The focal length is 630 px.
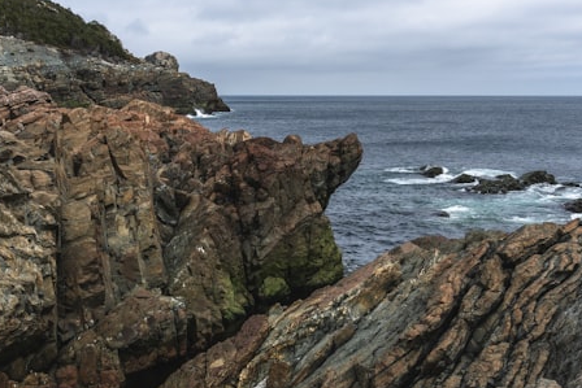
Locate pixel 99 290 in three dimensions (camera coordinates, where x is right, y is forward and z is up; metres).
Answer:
(-15.29, 48.00, -7.62)

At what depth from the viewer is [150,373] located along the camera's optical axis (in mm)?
45276

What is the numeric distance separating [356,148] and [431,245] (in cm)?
2643

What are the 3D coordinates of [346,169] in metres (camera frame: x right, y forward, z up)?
(5.63, 71.13, 2.51)

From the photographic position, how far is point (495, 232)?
42441 mm

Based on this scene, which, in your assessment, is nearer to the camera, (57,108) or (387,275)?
(387,275)

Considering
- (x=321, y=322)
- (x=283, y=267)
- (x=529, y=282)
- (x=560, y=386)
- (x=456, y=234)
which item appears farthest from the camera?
(x=456, y=234)

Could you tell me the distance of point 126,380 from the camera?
4394 centimetres

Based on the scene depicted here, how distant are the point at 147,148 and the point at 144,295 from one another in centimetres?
1920

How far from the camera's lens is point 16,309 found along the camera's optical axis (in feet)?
133

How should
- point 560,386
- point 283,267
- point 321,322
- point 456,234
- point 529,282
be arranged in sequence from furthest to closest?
1. point 456,234
2. point 283,267
3. point 321,322
4. point 529,282
5. point 560,386

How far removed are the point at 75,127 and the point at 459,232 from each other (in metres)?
49.1

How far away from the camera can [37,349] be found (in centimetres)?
4249

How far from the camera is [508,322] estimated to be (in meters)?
32.1

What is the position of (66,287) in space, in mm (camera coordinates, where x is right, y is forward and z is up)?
(-17696, 47214, -7332)

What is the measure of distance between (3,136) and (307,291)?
30.4 m

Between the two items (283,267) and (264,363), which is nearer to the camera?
(264,363)

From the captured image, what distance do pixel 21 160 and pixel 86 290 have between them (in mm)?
12208

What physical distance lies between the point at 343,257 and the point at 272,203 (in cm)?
1501

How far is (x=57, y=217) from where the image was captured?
48768mm

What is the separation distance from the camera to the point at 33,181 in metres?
49.4

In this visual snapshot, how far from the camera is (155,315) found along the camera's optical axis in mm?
47102
